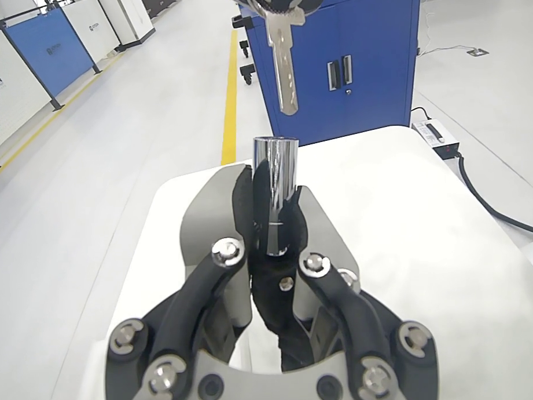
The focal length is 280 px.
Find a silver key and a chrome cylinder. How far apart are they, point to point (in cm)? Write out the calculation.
Silver key: at (278, 23), depth ≈ 10.9 cm
Chrome cylinder: at (275, 155), depth ≈ 11.9 cm
Difference in the image plane ≈ 5.2 cm
Depth difference = 11.9 - 10.9 = 1.0 cm
Distance = √(difference in the image plane² + depth difference²) = √(5.2² + 1.0²) = 5.3 cm
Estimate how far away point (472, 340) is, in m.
0.29
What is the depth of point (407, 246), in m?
0.40
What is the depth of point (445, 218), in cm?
41.6
